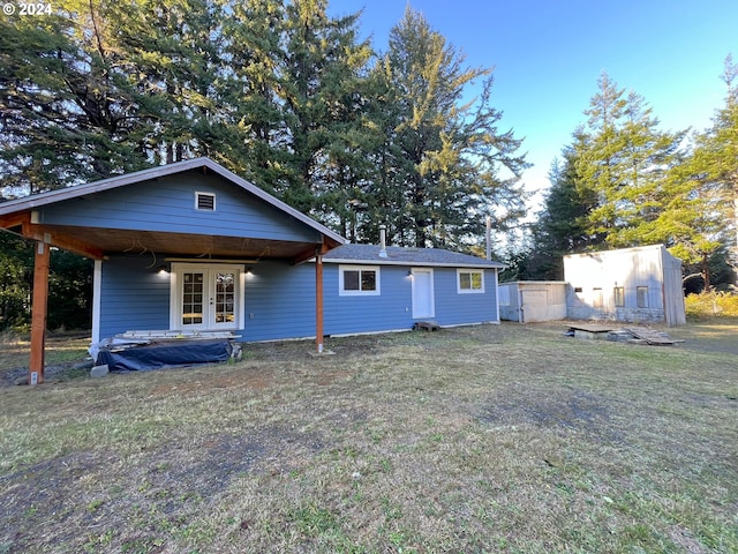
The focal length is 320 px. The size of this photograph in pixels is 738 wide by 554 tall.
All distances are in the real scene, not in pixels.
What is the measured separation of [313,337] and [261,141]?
10420 millimetres

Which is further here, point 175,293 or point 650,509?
point 175,293

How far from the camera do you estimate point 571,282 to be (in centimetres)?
1484

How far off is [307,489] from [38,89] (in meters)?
17.1

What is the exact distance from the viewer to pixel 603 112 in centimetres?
2061

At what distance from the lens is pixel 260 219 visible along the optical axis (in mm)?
6133

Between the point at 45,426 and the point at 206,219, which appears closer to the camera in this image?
the point at 45,426

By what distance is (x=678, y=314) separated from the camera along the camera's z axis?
12273mm

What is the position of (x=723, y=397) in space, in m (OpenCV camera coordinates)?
(4.40, 1.50, 4.00)

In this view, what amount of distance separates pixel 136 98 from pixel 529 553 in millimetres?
17174

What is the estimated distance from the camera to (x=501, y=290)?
15.1 m

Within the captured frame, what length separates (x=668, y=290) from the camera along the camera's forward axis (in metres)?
11.9

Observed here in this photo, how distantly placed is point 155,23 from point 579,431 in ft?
66.8

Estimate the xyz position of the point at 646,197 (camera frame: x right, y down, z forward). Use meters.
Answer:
(16.17, -4.61, 18.80)

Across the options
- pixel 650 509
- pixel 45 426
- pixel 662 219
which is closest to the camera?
pixel 650 509

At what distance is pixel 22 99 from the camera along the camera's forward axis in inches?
454

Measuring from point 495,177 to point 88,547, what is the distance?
2140 centimetres

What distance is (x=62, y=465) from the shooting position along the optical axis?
2.50 meters

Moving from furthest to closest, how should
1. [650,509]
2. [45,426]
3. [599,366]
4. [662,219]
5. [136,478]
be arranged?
1. [662,219]
2. [599,366]
3. [45,426]
4. [136,478]
5. [650,509]

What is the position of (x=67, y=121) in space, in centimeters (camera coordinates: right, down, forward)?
(-1182, -608, 1263)

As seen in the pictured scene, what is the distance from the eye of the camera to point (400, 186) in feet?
63.9

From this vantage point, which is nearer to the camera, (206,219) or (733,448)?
(733,448)

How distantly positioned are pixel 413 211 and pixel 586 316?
1003 centimetres
